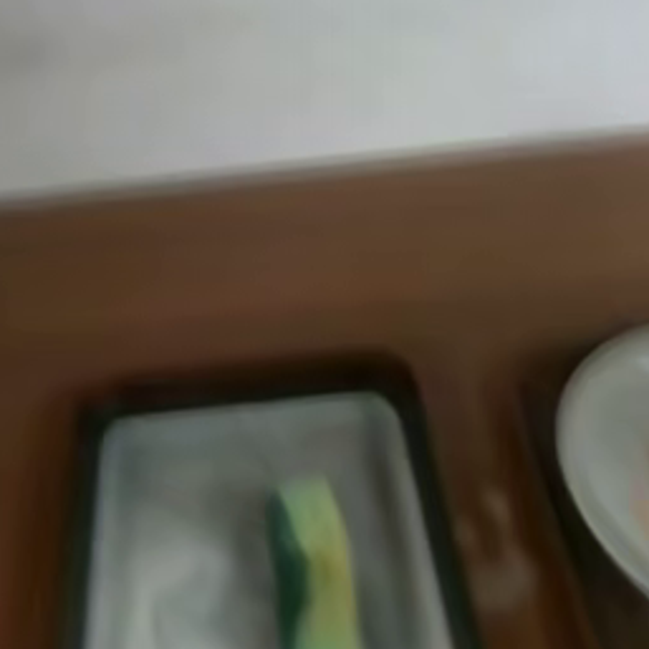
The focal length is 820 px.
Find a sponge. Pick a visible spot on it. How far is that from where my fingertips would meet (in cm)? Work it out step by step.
Where the fingertips would meet: at (258, 560), depth ≈ 9.5 cm
Sponge: at (319, 622), depth ≈ 34.4 cm
Ahead = object depth - fingertip depth = 34.4 - 9.5 = 24.9 cm
Right of the fingertips ≈ 2.3 cm
Down from the fingertips ≈ 11.5 cm
Total distance = sqrt(ahead^2 + right^2 + down^2) = sqrt(24.9^2 + 2.3^2 + 11.5^2) = 27.5 cm
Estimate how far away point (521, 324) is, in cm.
51.7
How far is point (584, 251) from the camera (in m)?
0.56
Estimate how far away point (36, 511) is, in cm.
45.1
